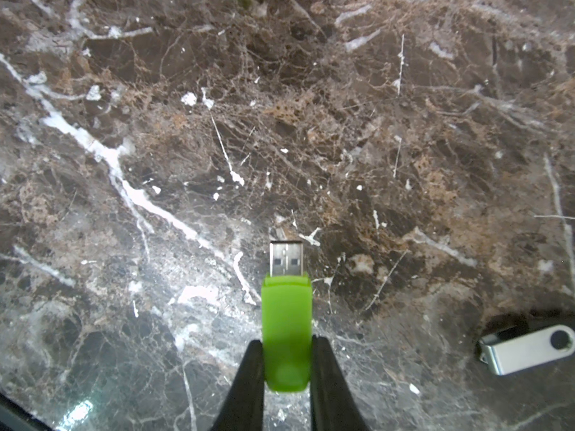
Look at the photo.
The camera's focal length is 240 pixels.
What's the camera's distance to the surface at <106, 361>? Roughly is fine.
6 inches
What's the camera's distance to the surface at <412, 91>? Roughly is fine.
6 inches
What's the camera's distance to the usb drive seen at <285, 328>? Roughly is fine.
3 inches
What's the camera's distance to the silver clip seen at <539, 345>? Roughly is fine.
5 inches
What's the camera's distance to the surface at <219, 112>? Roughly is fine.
6 inches
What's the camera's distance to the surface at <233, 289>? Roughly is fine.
6 inches
